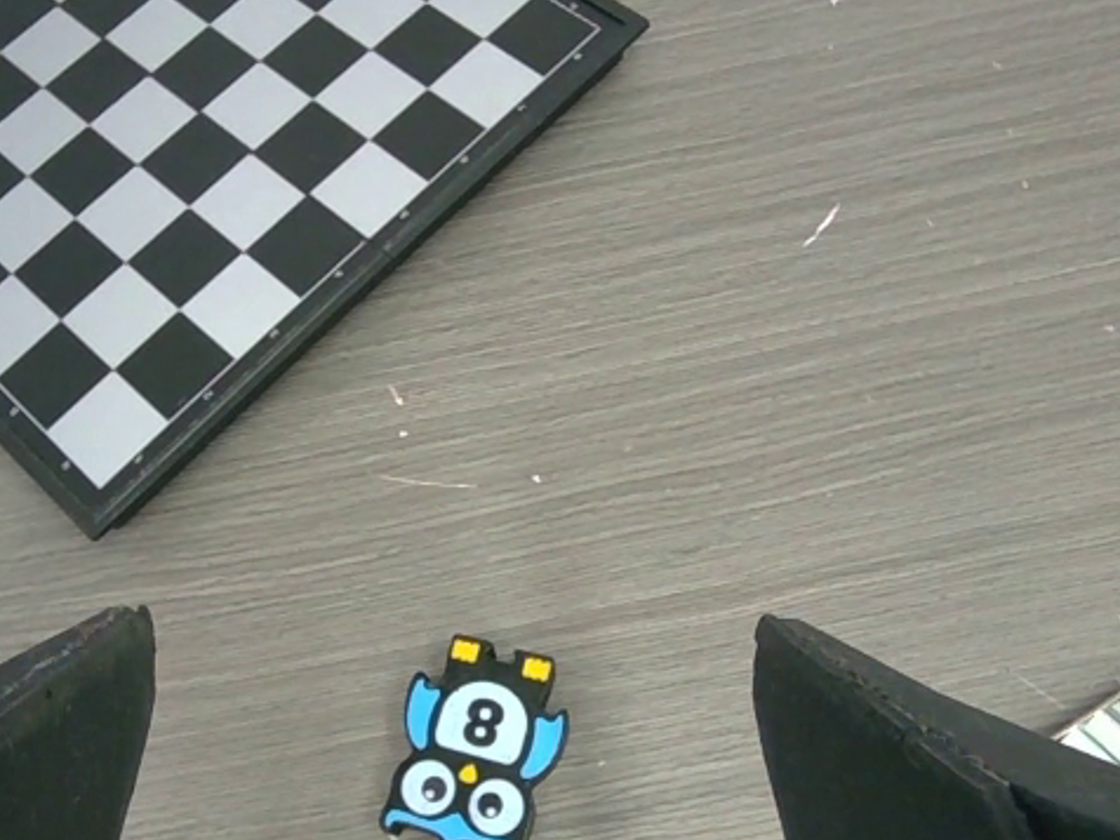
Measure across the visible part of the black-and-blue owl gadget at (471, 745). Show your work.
Physical span ≈ 4.9 cm
Edge pixels: (405, 725), (549, 769)
Span in pixels = sqrt((549 - 405)^2 + (769 - 725)^2) = 151 px
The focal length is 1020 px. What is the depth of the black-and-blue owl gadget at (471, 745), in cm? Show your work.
Depth = focal length * physical span / span in pixels = 1020 * 4.9 / 151 = 33.1 cm
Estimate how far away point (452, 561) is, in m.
0.38
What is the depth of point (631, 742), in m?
0.35
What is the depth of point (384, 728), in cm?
35.6
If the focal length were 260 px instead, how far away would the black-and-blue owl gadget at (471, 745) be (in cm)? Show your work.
Depth = focal length * physical span / span in pixels = 260 * 4.9 / 151 = 8.4 cm
